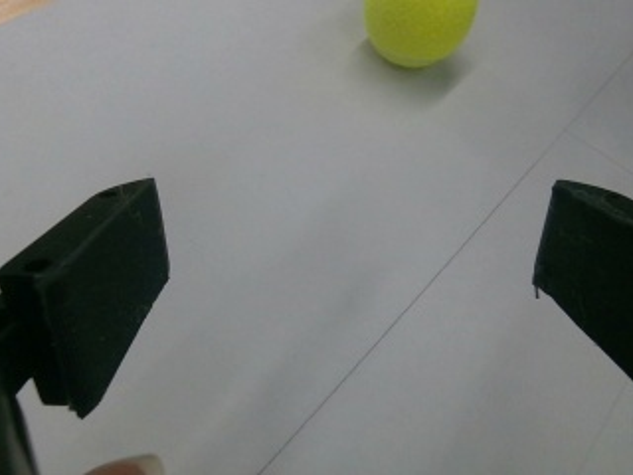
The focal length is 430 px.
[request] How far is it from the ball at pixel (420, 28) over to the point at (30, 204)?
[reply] 22.0 cm
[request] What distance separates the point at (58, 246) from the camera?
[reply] 7.0 cm
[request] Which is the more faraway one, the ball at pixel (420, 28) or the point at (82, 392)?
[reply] The ball at pixel (420, 28)
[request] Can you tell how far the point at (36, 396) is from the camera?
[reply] 16.8 cm
